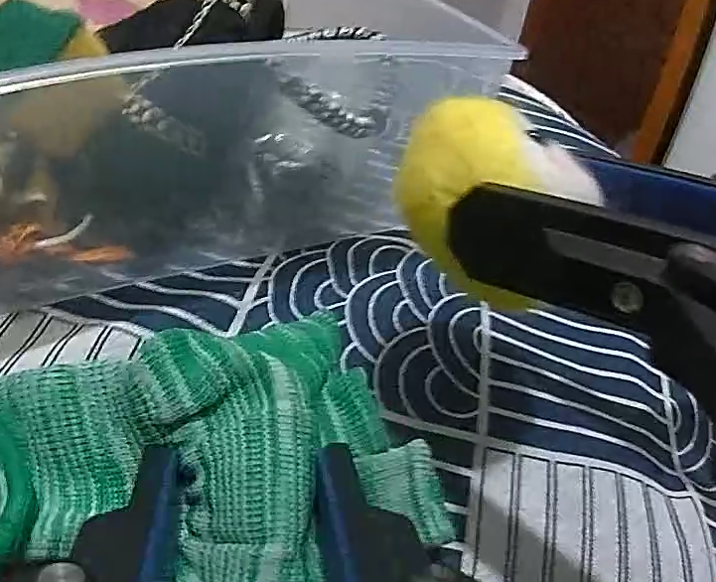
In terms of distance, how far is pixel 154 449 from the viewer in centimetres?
10.5

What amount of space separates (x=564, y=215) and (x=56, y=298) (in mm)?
135

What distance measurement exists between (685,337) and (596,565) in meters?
0.086

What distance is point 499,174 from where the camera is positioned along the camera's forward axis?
11.6cm

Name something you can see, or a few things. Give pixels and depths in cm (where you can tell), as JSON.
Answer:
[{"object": "clear plastic bin", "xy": [91, 167]}, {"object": "green-and-yellow sponge", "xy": [42, 38], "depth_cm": 14.2}, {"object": "green knit glove", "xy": [211, 435], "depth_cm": 11.4}]

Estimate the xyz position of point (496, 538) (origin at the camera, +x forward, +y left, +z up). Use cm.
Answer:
(13.7, -3.5, -5.9)

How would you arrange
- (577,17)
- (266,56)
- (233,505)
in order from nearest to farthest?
(233,505) → (266,56) → (577,17)

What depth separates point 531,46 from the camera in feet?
7.327

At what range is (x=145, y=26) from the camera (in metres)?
0.182

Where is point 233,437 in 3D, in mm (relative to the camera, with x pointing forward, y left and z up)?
(113, 23, -28)

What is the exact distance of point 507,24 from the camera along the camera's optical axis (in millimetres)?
2269

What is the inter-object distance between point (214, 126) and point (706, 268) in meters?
0.119

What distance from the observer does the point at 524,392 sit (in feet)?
0.573

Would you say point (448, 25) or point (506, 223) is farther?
point (448, 25)

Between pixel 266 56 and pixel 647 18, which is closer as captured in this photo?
pixel 266 56

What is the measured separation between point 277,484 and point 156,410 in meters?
0.028

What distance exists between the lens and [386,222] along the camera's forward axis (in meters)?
0.215

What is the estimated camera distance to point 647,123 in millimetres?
1282
